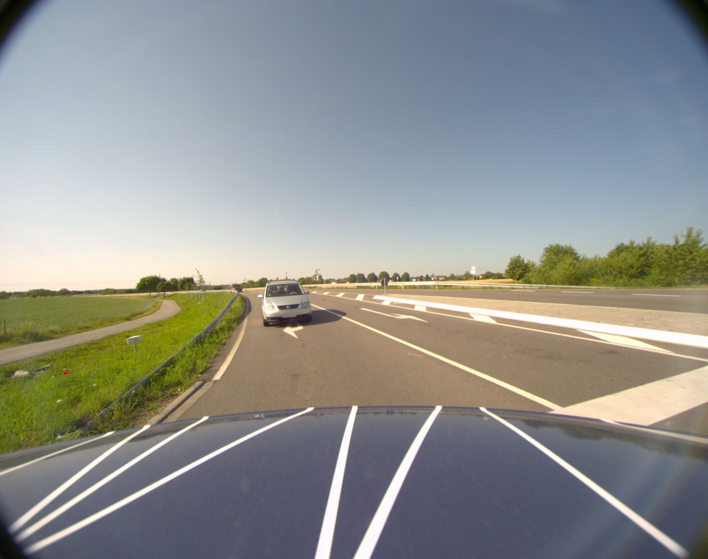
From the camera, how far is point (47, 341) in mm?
13291

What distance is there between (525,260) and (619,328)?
31890 mm

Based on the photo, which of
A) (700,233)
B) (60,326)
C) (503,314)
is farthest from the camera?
(700,233)

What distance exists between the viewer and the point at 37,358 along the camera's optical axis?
853cm

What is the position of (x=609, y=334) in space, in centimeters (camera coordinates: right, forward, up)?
(578, 566, -118)

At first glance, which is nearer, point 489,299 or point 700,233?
point 489,299

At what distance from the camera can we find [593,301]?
38.5ft

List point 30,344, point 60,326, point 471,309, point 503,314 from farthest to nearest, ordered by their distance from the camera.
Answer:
point 60,326
point 30,344
point 471,309
point 503,314

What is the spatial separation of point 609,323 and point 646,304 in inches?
254

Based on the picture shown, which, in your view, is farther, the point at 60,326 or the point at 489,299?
the point at 60,326

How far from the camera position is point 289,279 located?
65.8 meters

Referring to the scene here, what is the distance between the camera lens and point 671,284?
75.6 ft

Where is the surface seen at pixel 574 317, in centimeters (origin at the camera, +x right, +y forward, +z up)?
(675, 764, -107)

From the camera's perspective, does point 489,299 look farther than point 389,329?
Yes

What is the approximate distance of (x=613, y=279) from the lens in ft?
89.0

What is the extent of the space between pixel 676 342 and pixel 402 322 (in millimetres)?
6154

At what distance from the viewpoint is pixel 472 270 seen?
33.8 m

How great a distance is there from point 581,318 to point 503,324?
2.16 metres

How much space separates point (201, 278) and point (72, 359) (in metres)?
38.8

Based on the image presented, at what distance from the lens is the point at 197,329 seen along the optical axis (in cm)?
987

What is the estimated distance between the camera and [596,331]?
5.89 meters

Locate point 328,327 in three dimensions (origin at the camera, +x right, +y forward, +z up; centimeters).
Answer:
(-95, 882, -159)

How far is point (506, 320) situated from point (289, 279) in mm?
61992
